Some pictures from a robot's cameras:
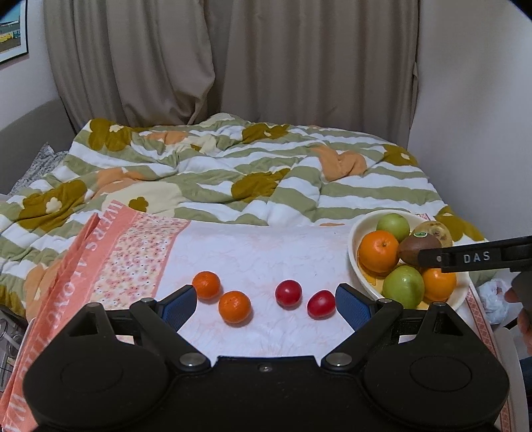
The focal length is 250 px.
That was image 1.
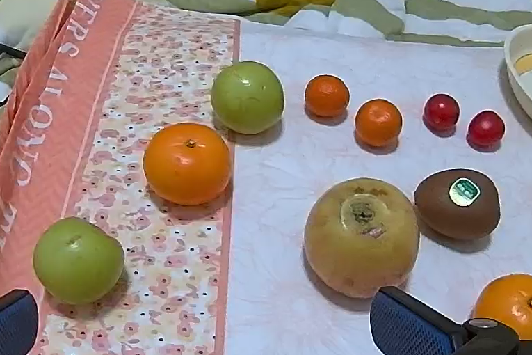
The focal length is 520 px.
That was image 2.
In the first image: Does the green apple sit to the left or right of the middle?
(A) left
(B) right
B
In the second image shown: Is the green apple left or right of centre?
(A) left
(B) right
A
